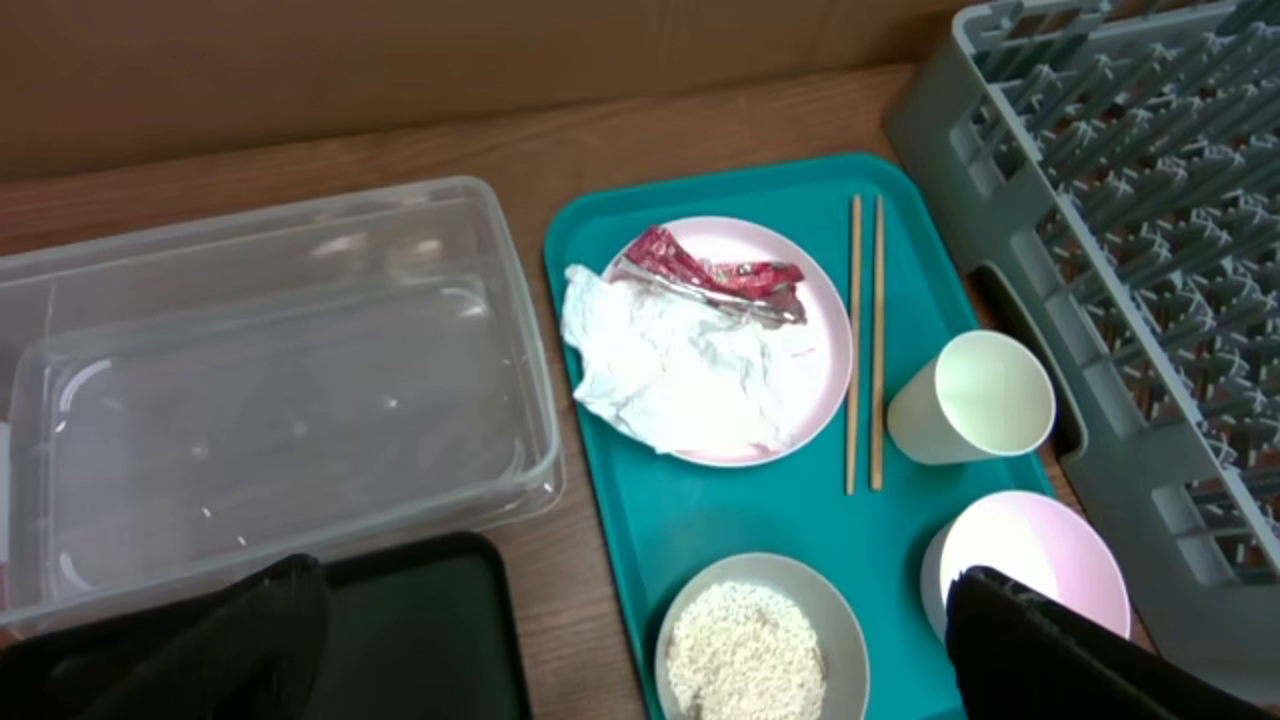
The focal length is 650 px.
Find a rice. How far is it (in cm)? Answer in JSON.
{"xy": [745, 659], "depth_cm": 38.8}
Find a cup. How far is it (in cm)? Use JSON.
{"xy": [975, 407], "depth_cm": 41.3}
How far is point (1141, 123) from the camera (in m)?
0.531
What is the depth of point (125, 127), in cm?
45.5
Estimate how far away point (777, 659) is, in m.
0.390
